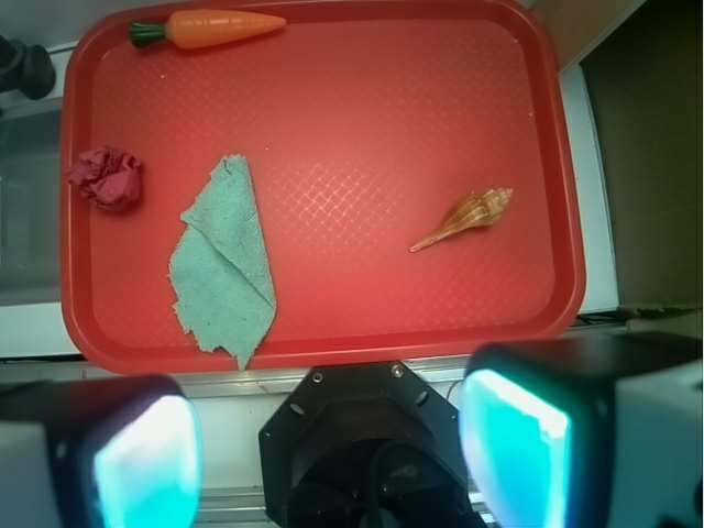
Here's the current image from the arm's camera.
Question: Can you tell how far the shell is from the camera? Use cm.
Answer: 27.4 cm.

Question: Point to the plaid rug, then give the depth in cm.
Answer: I don't see the plaid rug anywhere in the frame.

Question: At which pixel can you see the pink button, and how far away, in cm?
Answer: This image doesn't seem to have a pink button in it.

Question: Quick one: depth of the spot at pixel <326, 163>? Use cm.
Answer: 30.0 cm.

